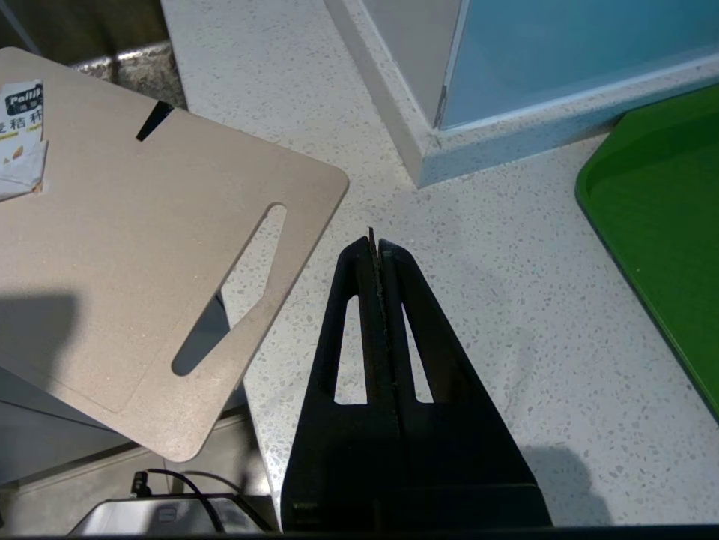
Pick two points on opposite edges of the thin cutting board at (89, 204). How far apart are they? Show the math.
Actual span ~ 24.8 cm
Edge pixels: (1, 365), (149, 98)
Apparent span = sqrt((149 - 1)**2 + (365 - 98)**2) = 305 px
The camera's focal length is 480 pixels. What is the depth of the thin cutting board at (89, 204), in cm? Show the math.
Distance from the camera = focal length * actual span / apparent span = 480 * 24.8 / 305 = 39.0 cm
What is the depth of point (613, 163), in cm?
37.3
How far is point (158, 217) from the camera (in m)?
0.377
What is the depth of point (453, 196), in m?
0.377
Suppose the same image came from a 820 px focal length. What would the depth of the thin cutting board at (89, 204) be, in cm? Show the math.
Distance from the camera = focal length * actual span / apparent span = 820 * 24.8 / 305 = 66.7 cm
